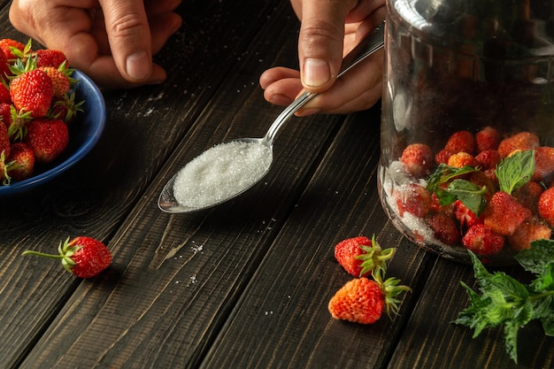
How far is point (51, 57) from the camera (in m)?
0.872
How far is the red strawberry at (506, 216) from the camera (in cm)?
74.8
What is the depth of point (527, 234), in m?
0.757
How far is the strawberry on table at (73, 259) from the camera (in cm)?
78.0
